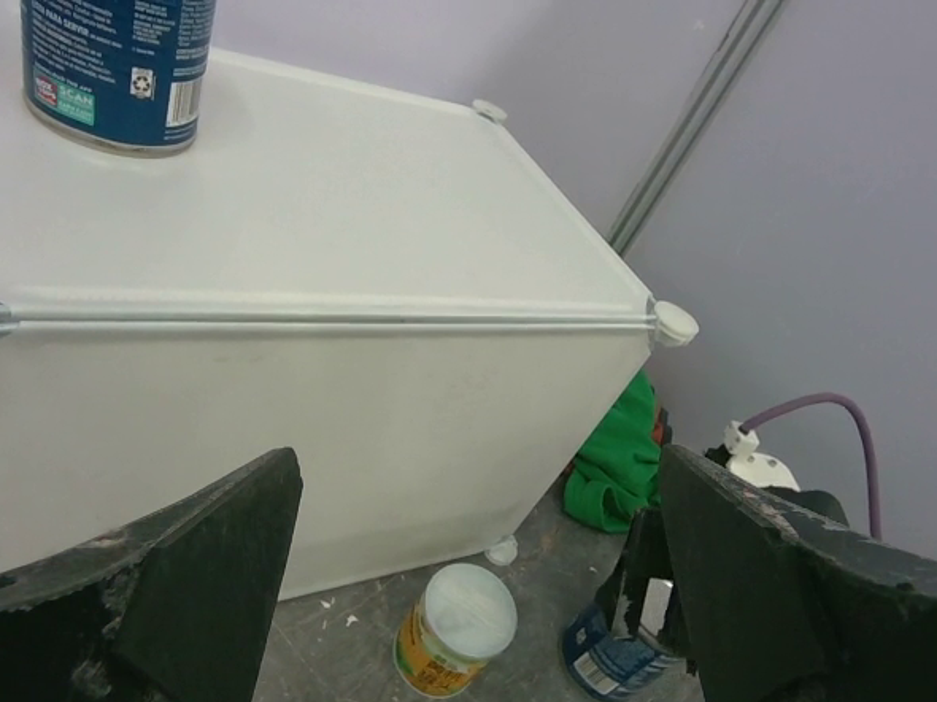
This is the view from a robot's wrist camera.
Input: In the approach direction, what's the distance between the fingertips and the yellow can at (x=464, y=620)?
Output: Around 76mm forward.
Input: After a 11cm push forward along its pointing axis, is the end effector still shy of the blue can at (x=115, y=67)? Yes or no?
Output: yes
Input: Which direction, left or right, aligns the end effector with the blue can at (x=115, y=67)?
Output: The blue can at (x=115, y=67)? left.
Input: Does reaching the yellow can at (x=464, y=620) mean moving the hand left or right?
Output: For the yellow can at (x=464, y=620), it's left.
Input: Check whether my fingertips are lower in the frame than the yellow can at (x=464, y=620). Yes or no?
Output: No.
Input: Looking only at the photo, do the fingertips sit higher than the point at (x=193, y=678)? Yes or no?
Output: Yes.
